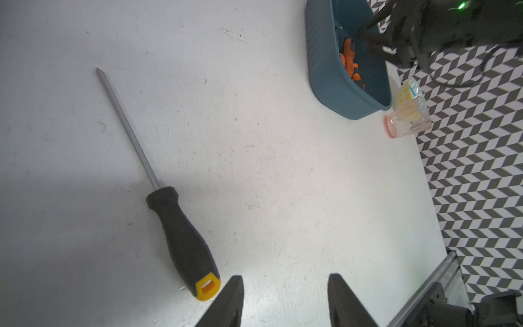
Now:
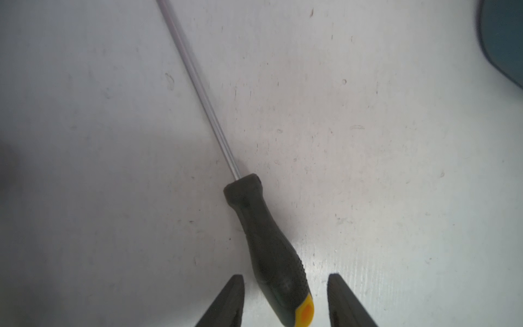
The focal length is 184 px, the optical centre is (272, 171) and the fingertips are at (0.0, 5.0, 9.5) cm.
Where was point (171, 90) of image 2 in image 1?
[104, 132]
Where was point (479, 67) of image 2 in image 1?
[317, 107]
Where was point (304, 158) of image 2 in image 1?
[216, 168]
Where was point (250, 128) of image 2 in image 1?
[171, 152]
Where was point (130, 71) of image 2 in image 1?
[68, 121]
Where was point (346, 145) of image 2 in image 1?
[244, 157]
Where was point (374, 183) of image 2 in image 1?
[268, 179]
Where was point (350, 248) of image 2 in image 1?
[261, 224]
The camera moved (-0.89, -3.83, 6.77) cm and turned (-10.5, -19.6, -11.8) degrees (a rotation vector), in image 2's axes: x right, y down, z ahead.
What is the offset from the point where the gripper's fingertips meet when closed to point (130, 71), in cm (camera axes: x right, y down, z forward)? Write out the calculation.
Same point in image 1: (68, 121)
Lens distortion: small
Corrected for the turn = (68, 121) rotated by (10.5, 19.6, 11.8) degrees = (177, 71)
Disparity in x = 177 - 130 = 47 px
Pixels from centre = 177 - 272 = -95 px
Depth = (focal length × move right - pixels from centre × move ahead) / disparity = (184 × (-0.89) - (-95) × 6.77) / 47 = (-163.76 - (-643.15)) / 47 = 479.39 / 47 = 10.2 cm
Right of the camera ≈ -8.0 cm
Down from the camera ≈ -5.2 cm
From the fingertips = (right, down, depth) - fingertips = (-8.0, -5.2, 10.2) - (0.0, 5.0, 9.5) = (-8.0, -10.2, 0.7) cm
Would the fingertips close on that exact spot? no
